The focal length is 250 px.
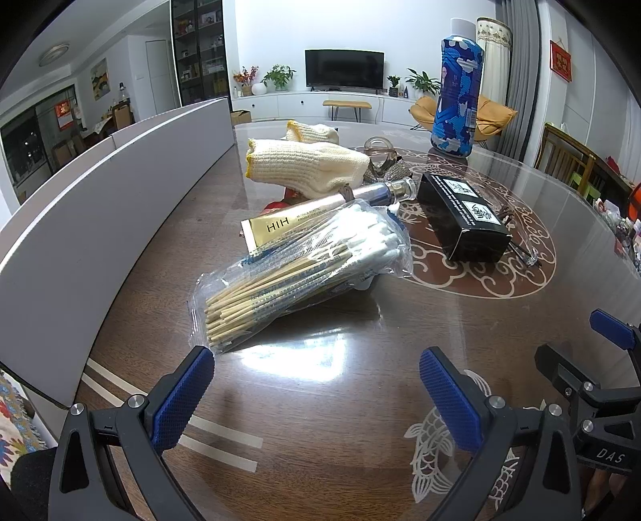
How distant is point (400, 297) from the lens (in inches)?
6.09

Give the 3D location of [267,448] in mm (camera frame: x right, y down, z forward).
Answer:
(-23, 83, 94)

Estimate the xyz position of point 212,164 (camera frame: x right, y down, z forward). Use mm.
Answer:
(-151, -159, 315)

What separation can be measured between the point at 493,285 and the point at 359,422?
0.143m

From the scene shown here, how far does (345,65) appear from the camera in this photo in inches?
84.81

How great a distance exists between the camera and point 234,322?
133 mm

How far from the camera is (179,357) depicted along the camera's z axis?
0.127 metres

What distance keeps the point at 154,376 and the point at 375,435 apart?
12.9 cm

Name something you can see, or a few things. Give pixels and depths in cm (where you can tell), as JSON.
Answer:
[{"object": "TV", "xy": [343, 69], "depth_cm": 219.8}, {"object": "dark glass-door cabinet", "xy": [196, 48]}]

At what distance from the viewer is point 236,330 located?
134mm

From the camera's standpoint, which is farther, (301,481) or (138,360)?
(138,360)

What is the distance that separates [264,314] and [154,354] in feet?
0.261

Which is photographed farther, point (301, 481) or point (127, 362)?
point (127, 362)

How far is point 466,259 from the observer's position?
171mm

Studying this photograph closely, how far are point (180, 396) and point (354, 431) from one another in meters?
0.080

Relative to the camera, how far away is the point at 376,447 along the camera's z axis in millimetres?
94

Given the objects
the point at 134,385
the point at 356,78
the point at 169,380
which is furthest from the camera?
the point at 356,78

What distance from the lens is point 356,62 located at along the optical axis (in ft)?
6.914
